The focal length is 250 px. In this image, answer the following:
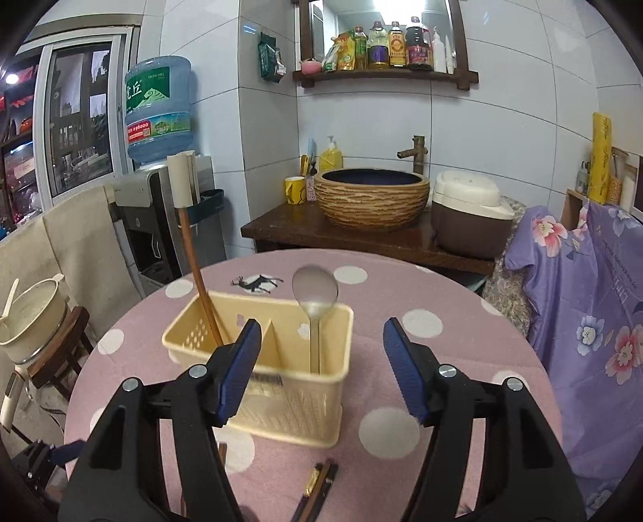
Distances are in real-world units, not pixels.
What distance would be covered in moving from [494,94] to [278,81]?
0.857 metres

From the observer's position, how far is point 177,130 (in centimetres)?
64.2

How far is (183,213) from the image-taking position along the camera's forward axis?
0.627 ft

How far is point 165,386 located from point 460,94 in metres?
1.114

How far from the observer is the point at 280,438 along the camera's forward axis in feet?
0.708

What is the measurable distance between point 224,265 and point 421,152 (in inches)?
30.47

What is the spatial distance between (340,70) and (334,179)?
18.04 inches

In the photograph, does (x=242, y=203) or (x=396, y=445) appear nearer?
(x=396, y=445)

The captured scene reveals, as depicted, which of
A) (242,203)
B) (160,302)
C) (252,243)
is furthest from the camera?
(252,243)

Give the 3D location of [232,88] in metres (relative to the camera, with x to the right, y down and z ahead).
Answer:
(-0.297, -0.566, 0.636)

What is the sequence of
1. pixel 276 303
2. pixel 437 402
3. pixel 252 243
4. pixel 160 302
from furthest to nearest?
pixel 252 243 > pixel 160 302 > pixel 276 303 > pixel 437 402

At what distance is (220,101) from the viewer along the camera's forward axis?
67.2 cm

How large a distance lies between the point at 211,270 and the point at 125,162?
733mm

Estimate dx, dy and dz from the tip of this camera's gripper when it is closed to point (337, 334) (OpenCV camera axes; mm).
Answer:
(11, 26, 70)

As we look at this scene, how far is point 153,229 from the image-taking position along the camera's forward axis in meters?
0.667

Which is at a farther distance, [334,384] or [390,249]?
[390,249]

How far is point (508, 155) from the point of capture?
72.7cm

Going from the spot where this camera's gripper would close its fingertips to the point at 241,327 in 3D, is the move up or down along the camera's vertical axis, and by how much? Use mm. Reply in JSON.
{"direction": "down", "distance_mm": 28}

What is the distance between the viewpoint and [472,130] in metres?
0.749

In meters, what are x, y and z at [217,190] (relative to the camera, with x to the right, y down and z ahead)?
(-0.377, -0.249, 0.807)

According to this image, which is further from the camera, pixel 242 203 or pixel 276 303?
pixel 242 203

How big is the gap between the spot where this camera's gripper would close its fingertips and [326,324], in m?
0.073

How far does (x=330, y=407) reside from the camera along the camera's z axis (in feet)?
0.514

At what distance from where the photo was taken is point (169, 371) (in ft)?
0.949

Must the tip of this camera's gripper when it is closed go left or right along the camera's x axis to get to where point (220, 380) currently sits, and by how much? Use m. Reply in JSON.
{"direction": "left", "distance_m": 0.035}

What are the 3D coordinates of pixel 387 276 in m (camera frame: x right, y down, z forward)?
(0.136, 0.034, 0.507)

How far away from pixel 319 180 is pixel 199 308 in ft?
1.926
